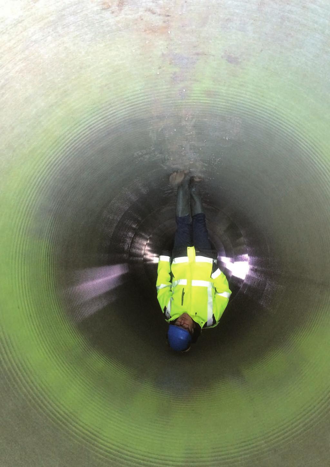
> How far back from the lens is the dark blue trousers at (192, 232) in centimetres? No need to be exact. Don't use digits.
Three hundred sixty-three centimetres
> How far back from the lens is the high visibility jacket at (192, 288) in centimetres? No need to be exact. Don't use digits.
Three hundred twenty-seven centimetres
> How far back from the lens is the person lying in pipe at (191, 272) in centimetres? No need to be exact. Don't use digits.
Three hundred thirty-six centimetres
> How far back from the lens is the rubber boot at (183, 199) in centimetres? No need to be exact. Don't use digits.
Three hundred thirty-eight centimetres
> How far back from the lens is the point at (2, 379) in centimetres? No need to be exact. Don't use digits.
Two hundred thirty-two centimetres
